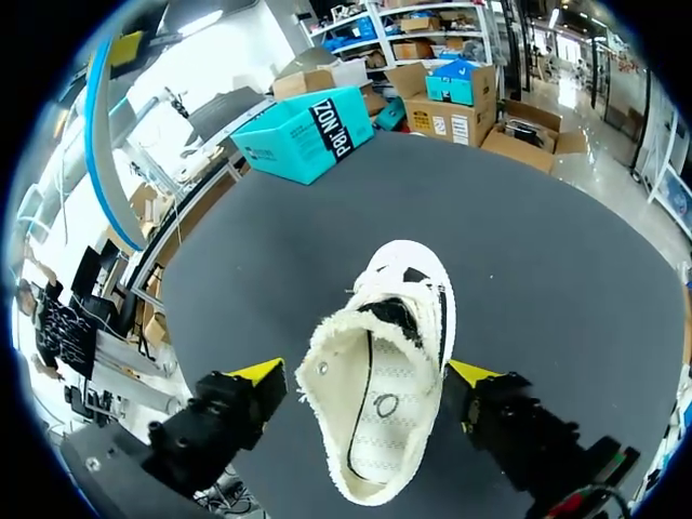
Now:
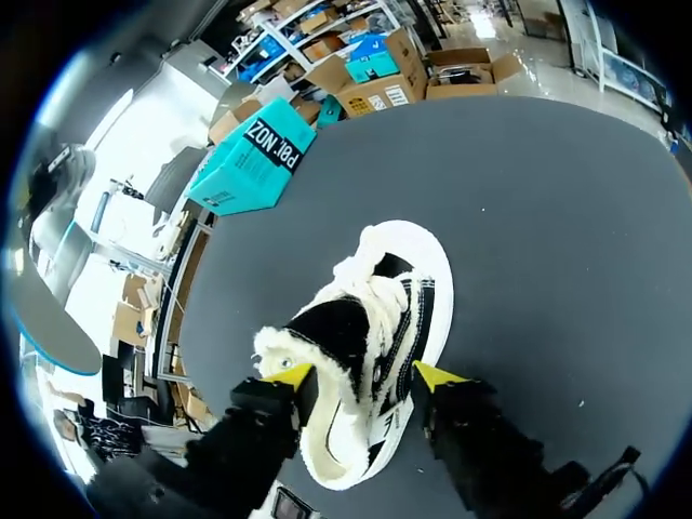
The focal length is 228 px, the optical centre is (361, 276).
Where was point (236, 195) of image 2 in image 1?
[278, 158]
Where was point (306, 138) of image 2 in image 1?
[363, 135]
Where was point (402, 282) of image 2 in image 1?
moved
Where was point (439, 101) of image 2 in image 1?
[494, 155]
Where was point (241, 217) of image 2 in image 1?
[274, 180]
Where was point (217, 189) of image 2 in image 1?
[263, 146]
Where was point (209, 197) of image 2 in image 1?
[252, 148]
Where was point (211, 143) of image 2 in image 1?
[271, 93]
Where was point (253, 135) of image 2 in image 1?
[318, 112]
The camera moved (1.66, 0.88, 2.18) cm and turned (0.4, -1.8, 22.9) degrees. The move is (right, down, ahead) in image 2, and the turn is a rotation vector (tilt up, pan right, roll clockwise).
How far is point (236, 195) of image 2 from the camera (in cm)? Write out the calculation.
Match in image 1: (278, 158)
Lens distortion: too large to triangulate
Depth by eye ≈ 41.2 cm
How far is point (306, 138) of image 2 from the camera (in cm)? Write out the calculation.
Match in image 1: (363, 135)
Lens distortion: too large to triangulate
Depth by eye ≈ 44.6 cm
